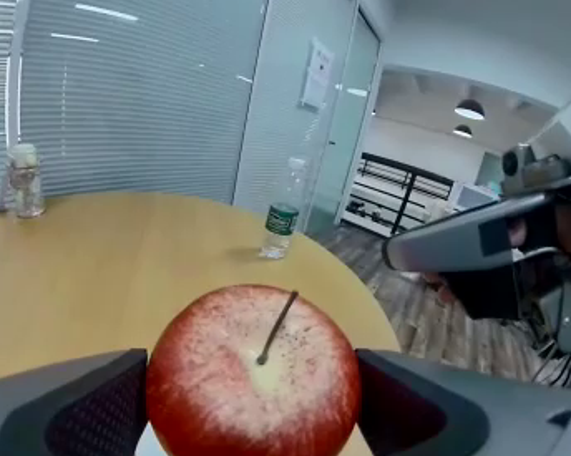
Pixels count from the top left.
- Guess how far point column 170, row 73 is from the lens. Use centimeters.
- 86.5 cm
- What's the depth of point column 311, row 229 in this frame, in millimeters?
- 2800 mm
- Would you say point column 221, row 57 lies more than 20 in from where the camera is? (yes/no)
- yes
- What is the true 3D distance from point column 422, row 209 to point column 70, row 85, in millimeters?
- 3723 mm
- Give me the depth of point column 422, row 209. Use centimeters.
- 327.5 cm
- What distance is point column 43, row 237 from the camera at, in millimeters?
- 390 mm
